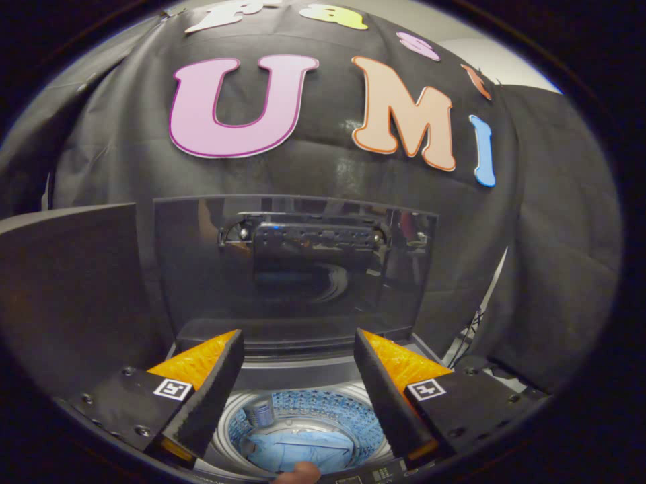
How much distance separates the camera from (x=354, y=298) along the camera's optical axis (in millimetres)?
261

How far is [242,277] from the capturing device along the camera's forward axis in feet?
0.744

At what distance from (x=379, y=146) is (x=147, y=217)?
496 millimetres

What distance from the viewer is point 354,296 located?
0.260 metres

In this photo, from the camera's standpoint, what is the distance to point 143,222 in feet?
1.111

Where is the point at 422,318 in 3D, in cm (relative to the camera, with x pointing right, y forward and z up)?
(31.5, 60.2, -27.0)

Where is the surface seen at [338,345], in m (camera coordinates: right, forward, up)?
(0.024, 0.274, -0.165)

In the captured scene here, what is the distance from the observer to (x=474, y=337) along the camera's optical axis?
0.816 m

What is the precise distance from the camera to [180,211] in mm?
192

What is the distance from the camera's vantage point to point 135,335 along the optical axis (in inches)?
6.20

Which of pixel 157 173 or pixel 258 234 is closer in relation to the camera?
pixel 258 234

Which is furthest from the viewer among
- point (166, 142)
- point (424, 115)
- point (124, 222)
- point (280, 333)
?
point (424, 115)

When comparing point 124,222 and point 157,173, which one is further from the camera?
point 157,173

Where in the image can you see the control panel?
(381, 472)

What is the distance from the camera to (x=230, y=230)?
8.29 inches

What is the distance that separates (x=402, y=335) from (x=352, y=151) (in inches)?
14.91

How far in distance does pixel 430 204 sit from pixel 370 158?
0.657 ft

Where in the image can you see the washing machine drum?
(340,410)

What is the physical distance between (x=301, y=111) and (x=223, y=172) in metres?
0.196
